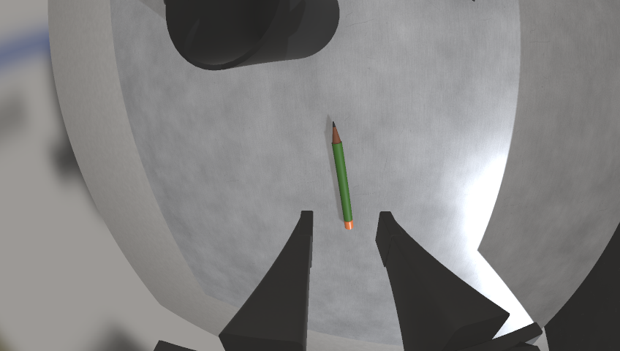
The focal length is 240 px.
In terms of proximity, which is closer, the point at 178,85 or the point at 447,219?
the point at 447,219

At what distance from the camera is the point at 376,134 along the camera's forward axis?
19.9cm

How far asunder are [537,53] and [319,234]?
28.5 cm

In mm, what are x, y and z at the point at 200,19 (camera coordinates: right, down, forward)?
(-70, -100, 124)

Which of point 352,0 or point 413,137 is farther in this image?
point 413,137

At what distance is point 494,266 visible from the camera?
215 mm

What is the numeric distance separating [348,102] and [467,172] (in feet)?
0.40

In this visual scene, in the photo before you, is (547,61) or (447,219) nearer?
(547,61)

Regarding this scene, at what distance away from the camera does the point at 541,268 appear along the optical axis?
0.630ft

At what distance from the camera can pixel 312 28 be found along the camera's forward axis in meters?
0.13

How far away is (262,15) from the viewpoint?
17.5 centimetres

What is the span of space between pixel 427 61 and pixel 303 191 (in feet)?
0.56

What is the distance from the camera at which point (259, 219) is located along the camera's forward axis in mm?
295

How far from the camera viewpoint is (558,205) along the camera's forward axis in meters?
0.16

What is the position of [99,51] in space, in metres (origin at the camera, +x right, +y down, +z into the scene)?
(-2.013, -1.183, 1.488)

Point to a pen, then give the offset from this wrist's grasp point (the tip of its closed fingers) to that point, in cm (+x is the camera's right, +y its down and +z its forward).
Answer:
(342, 178), offset (1.0, -2.5, 8.8)

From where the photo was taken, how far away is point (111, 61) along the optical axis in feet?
4.87

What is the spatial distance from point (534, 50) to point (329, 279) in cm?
34.4
